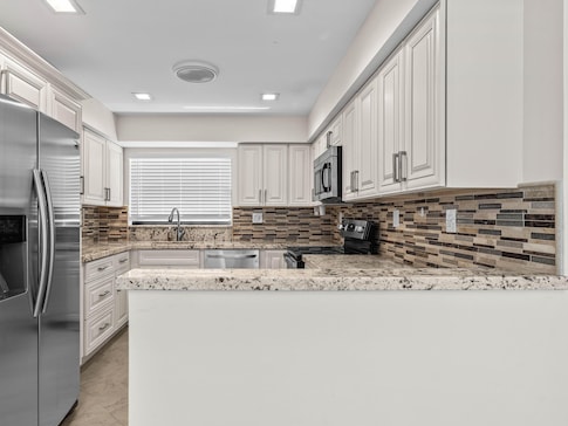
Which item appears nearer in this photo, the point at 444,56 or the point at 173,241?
the point at 444,56

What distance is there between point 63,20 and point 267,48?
1284 millimetres

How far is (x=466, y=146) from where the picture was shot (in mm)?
1540

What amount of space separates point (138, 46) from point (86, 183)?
1.57 metres

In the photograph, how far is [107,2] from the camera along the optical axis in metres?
2.10

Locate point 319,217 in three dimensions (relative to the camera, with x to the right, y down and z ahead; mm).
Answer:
(447, 52, 5033)

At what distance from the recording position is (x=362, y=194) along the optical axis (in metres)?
2.64

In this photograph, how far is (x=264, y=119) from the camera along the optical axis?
464cm

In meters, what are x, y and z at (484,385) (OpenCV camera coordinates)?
(0.66, 0.57, 1.31)

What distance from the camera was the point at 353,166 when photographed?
9.29 ft

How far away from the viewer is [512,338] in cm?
132

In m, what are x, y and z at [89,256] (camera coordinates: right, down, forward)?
(-1.61, 0.36, 3.17)

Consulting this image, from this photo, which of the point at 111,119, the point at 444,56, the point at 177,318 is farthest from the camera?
the point at 111,119

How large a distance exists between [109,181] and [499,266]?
3.93 m

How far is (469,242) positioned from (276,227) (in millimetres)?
3247

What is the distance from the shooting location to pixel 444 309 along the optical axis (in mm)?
1308

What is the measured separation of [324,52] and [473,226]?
1.64 metres

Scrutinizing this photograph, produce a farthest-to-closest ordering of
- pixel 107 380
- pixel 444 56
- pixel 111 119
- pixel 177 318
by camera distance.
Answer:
1. pixel 111 119
2. pixel 107 380
3. pixel 444 56
4. pixel 177 318

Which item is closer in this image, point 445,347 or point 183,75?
point 445,347

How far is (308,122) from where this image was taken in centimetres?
462

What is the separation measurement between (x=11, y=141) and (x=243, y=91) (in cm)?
232

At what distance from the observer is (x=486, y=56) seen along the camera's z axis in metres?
1.52

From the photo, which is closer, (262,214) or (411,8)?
(411,8)
